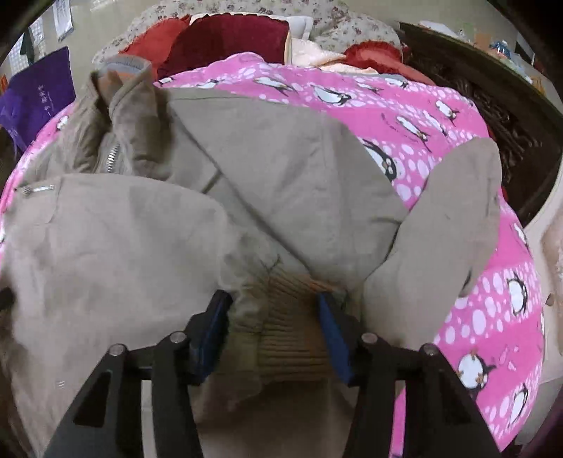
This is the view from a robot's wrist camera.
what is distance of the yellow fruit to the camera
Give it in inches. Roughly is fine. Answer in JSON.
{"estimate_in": null}

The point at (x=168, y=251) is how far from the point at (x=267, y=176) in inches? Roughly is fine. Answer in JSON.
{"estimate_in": 3}

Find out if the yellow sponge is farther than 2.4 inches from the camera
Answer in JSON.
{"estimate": null}

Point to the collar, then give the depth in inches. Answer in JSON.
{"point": [134, 110], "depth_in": 4}

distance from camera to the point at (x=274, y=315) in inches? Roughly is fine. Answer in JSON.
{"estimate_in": 4}

